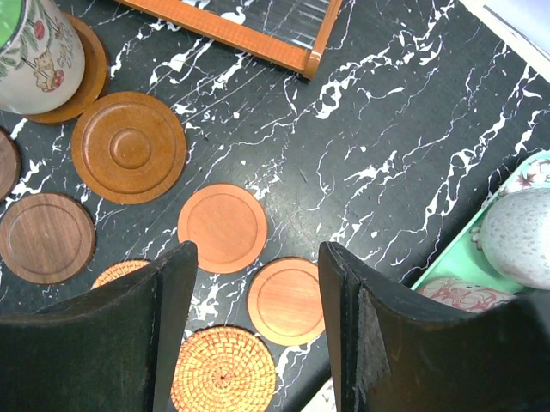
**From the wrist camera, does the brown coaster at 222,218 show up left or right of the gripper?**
left

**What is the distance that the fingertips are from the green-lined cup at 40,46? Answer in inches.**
8.8

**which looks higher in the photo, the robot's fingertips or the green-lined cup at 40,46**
The green-lined cup at 40,46

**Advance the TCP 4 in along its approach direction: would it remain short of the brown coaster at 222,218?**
Yes

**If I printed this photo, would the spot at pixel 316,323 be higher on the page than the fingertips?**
No

